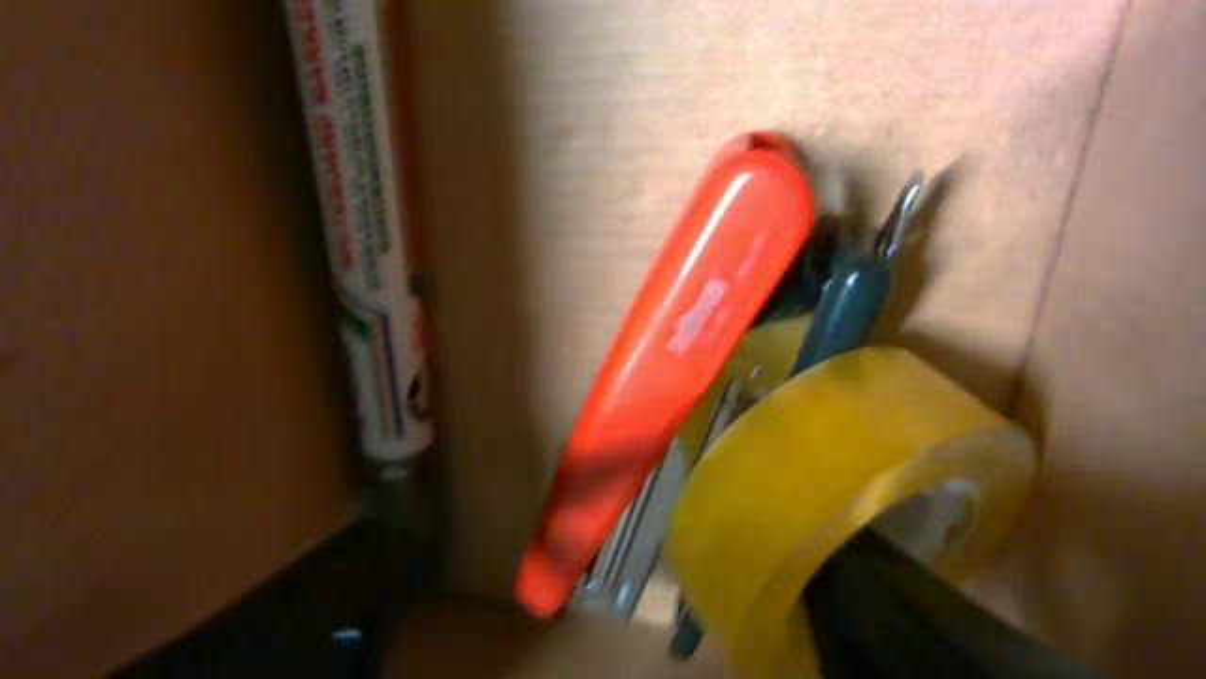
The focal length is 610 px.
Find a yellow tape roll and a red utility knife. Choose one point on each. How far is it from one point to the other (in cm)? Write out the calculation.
Yellow tape roll: pixel (869, 436), depth ≈ 7.6 cm
Red utility knife: pixel (739, 234), depth ≈ 8.3 cm
Offset in the image plane ≈ 3.0 cm
Depth offset = 8.3 − 7.6 = 0.7 cm
Straight-line distance = √(offset in the image plane² + depth offset²) = √(3.0² + 0.7²) = 3.1 cm
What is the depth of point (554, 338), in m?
0.124
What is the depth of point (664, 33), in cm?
9.6
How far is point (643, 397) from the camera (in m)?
0.096
